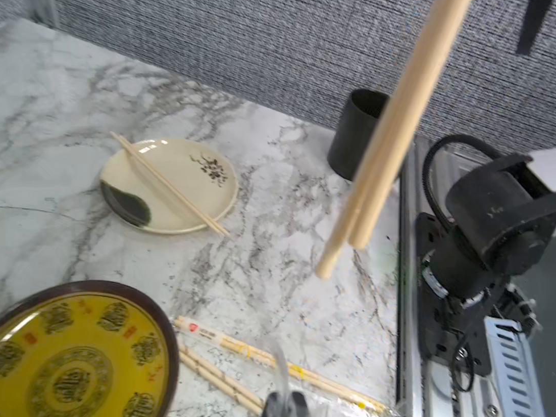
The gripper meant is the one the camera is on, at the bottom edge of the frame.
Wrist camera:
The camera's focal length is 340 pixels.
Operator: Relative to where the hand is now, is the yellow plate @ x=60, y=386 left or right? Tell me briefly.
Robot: Left, no doubt.
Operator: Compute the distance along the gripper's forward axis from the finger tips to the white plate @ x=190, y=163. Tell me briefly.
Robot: Roughly 13.7in.
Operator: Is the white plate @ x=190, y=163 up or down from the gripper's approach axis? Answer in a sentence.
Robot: It's down.
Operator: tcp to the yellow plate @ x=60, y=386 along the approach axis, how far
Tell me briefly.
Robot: About 4.2in along the axis.
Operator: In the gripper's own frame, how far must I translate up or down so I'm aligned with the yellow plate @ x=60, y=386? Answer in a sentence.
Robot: You'd move 5.0in down.
